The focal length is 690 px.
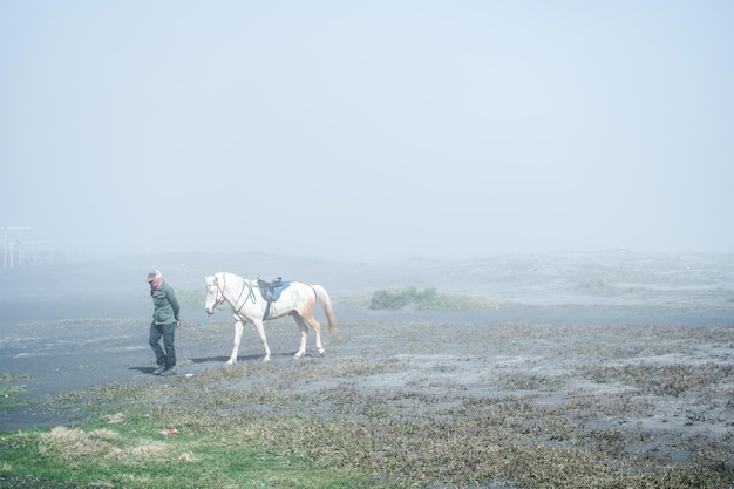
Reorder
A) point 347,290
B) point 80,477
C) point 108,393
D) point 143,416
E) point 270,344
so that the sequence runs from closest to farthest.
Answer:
1. point 80,477
2. point 143,416
3. point 108,393
4. point 270,344
5. point 347,290

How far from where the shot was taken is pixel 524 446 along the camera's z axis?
34.0 ft

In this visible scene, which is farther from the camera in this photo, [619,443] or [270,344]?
[270,344]

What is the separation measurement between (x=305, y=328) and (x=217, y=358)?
3.01 m

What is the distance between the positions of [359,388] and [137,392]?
512 centimetres

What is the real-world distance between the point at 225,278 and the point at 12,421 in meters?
8.03

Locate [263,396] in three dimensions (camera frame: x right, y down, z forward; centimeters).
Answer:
(-224, 329, 1482)

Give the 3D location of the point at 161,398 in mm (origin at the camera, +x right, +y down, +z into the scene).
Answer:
(-4557, 3402, 15188)

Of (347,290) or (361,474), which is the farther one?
(347,290)

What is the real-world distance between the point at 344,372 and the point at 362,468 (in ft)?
26.9

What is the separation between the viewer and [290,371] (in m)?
18.3

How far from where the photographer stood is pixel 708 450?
9844mm

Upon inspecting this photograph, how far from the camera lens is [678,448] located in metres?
10.2

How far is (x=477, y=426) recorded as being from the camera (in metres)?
11.7

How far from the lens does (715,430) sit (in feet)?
36.1

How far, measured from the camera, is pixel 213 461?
10.3m

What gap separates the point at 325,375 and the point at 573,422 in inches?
287

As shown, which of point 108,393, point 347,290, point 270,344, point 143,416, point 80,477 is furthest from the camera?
point 347,290

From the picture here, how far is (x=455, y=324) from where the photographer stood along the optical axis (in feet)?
99.1

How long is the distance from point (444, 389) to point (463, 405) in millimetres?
1799

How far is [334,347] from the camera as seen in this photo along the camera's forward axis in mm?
23484

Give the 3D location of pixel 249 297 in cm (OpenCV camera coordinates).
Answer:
(-356, 159, 2072)

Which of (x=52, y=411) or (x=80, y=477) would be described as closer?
(x=80, y=477)
